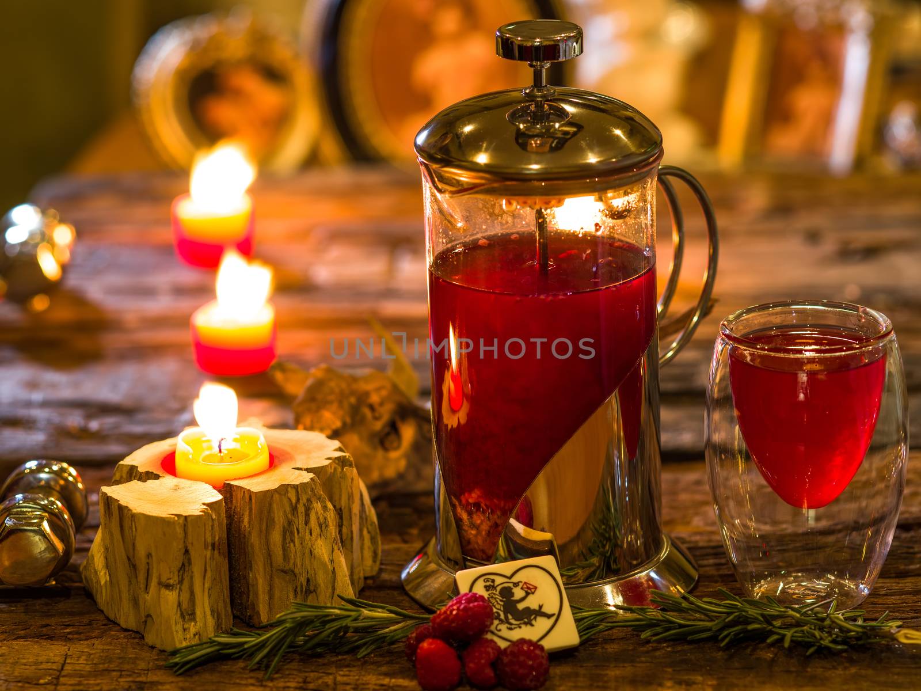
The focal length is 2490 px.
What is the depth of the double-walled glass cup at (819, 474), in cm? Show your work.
Opposite edges: (806, 300), (806, 601)
Actual span ≈ 12.1 cm
Apparent span = 601 - 300 = 301 px
Depth = focal length · actual span / apparent span = 2490 · 12.1 / 301 = 100.1 cm
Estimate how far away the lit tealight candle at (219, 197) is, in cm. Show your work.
Opposite edges: (220, 142), (213, 268)
Actual span ≈ 7.4 cm
Apparent span = √((220 - 213)² + (268 - 142)²) = 126 px
Depth = focal length · actual span / apparent span = 2490 · 7.4 / 126 = 146.2 cm
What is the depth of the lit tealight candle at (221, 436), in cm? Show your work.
Opposite edges: (216, 383), (216, 488)
Actual span ≈ 4.3 cm
Apparent span = 488 - 383 = 105 px
Depth = focal length · actual span / apparent span = 2490 · 4.3 / 105 = 102.0 cm
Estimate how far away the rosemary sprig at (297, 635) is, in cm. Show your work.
Opposite edges: (171, 668), (427, 615)
Actual span ≈ 10.3 cm
Apparent span = √((427 - 171)² + (668 - 615)²) = 261 px
Depth = focal length · actual span / apparent span = 2490 · 10.3 / 261 = 98.3 cm
